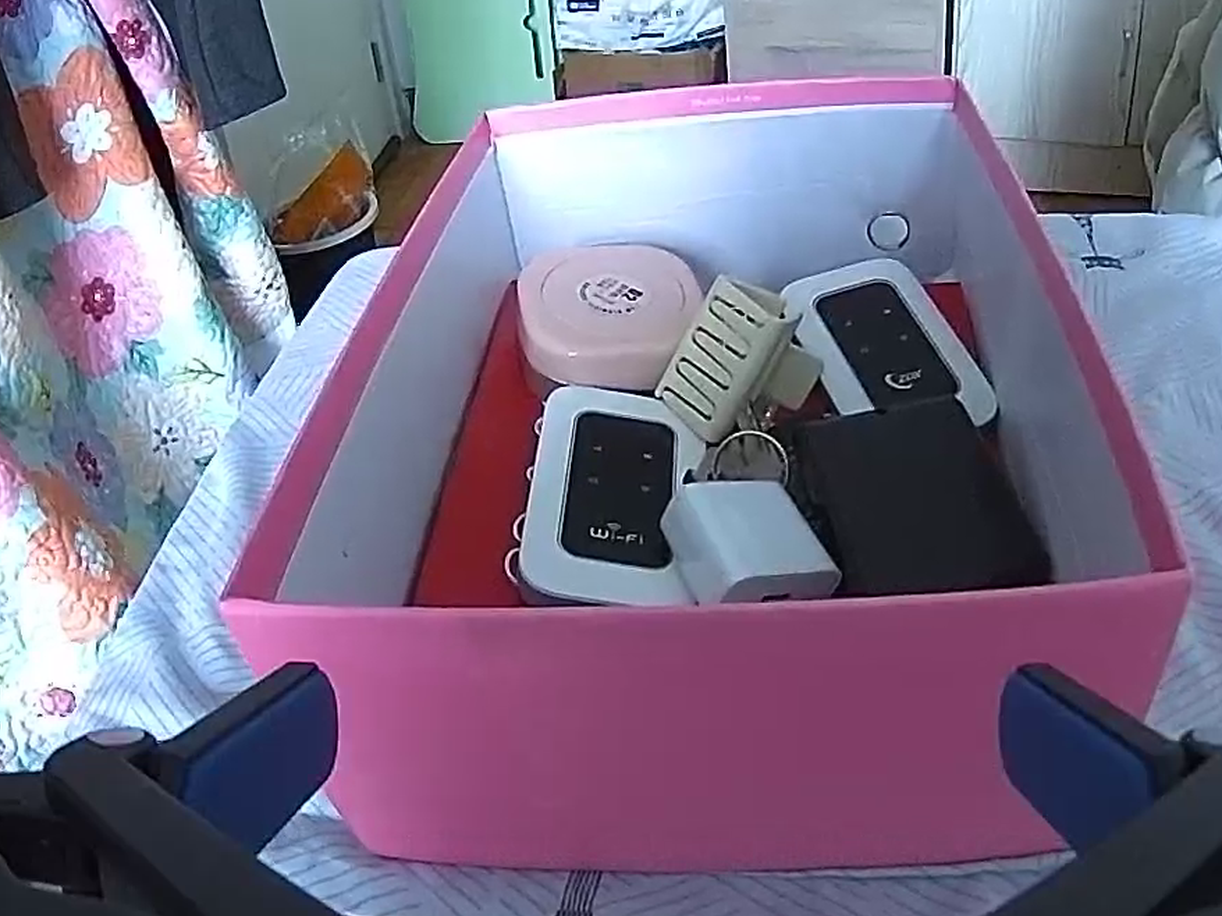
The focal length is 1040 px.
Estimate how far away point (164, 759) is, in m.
0.10
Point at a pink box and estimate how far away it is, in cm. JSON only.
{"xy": [768, 737], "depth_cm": 20.9}
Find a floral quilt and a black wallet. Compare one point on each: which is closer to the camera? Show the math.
Floral quilt: at (11, 397), depth: about 81.2 cm
Black wallet: at (908, 497), depth: about 32.0 cm
Comparison: 32.0 < 81.2
Closer: black wallet
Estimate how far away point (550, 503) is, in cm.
33.0
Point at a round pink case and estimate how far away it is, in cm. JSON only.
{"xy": [607, 315], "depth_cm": 38.3}
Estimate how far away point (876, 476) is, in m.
0.33
